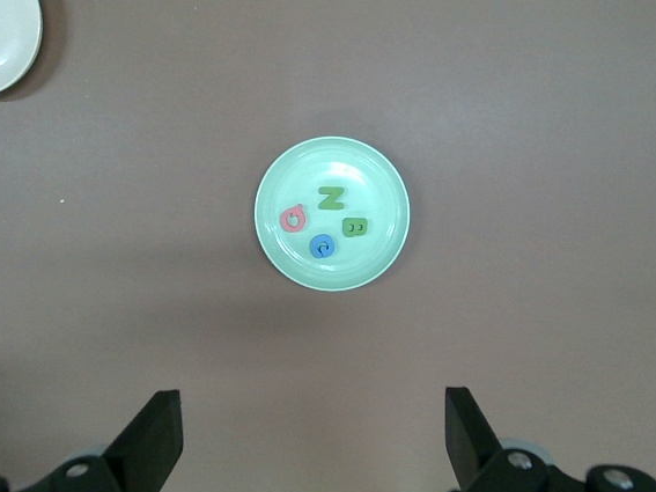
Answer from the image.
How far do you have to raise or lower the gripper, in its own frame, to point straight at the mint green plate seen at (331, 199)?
up 0.054 meters
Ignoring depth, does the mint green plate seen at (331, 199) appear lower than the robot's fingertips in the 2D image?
no
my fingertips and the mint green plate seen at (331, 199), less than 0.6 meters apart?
yes
